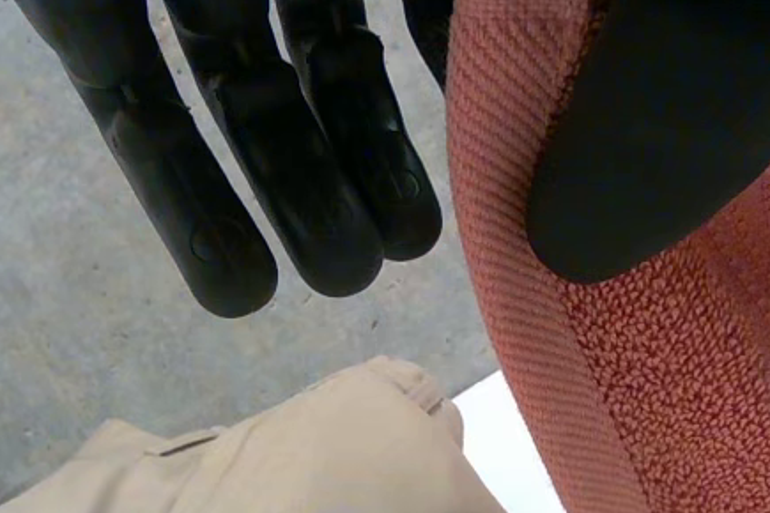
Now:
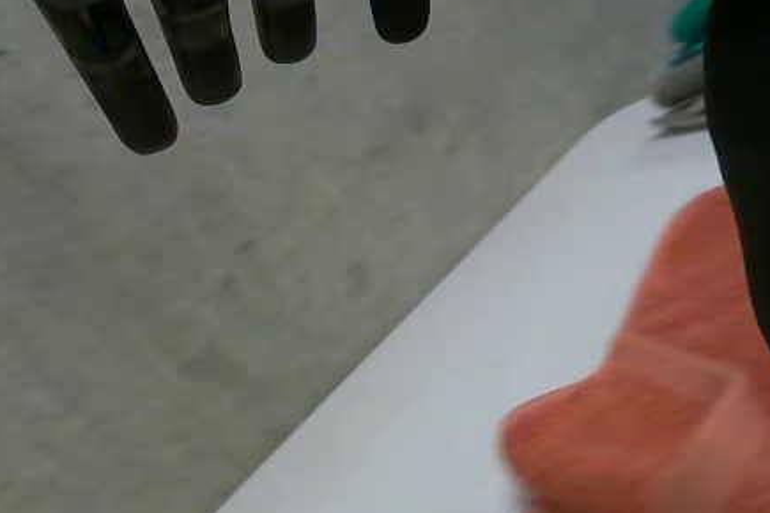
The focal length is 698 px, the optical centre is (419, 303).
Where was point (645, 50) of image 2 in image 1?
out of view
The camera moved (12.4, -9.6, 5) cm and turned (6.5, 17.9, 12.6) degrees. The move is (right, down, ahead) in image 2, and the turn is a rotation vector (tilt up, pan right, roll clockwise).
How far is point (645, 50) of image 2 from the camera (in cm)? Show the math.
Same point in image 1: out of view, so can't triangulate
Depth by eye ≈ 103.1 cm
